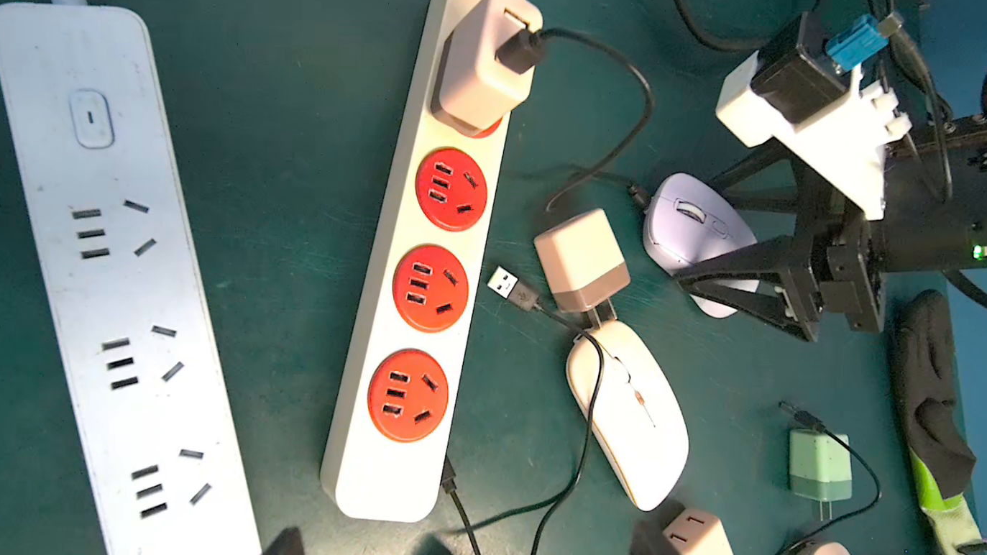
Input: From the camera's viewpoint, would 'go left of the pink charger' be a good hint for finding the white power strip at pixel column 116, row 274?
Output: yes
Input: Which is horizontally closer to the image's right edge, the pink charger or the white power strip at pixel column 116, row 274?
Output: the pink charger
